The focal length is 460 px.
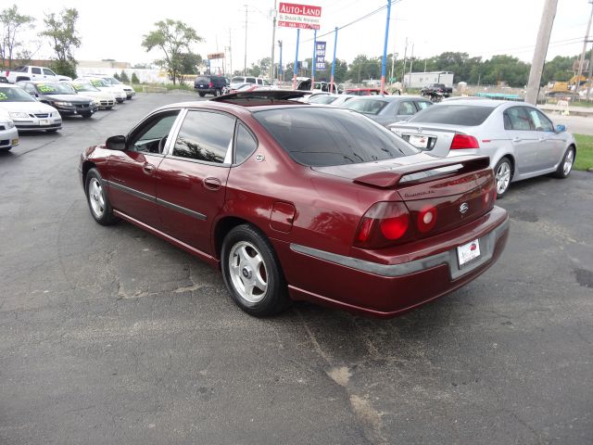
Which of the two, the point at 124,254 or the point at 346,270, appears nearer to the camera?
the point at 346,270

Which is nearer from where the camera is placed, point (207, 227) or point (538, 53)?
point (207, 227)

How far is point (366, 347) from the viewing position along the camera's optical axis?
313 cm

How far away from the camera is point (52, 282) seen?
13.4 ft

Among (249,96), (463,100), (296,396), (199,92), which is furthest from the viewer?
(199,92)

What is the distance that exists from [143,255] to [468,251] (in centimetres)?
317

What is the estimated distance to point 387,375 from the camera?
2816 millimetres

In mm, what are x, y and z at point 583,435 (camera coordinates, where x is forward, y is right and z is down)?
(2307, 1428, 1059)

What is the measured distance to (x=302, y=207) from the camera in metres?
2.89

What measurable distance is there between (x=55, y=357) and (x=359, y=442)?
6.56 feet

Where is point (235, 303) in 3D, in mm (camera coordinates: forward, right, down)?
(3654, -479, 640)

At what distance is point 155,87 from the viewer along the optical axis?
55.6 meters

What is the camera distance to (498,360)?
2965 millimetres

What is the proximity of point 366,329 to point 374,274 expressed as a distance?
861mm

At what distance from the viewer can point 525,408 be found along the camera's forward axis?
2.51 metres

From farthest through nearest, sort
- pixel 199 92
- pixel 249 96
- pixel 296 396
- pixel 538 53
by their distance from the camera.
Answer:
pixel 199 92
pixel 538 53
pixel 249 96
pixel 296 396

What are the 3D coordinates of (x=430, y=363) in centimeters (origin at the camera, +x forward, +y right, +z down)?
(293, 85, 89)

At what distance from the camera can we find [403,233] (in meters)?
2.73

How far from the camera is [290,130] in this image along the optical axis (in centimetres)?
349

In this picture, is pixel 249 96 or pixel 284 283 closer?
pixel 284 283

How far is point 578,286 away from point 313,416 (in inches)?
116

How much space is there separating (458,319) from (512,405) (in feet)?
3.27

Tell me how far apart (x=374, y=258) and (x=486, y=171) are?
1357 millimetres
